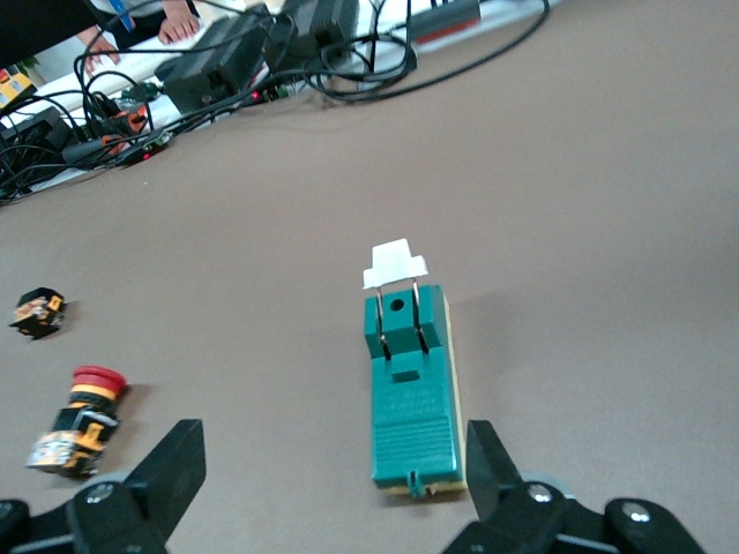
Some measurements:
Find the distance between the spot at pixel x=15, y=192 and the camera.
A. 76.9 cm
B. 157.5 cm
A
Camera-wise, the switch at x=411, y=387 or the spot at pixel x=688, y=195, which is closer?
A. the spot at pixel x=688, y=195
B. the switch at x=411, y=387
B
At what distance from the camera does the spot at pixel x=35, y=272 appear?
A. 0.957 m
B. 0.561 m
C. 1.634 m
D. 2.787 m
B
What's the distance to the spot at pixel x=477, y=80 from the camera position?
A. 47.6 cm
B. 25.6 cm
A
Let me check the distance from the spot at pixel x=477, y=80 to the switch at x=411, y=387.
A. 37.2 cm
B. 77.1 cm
A
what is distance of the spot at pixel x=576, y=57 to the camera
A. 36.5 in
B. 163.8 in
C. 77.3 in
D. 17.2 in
D
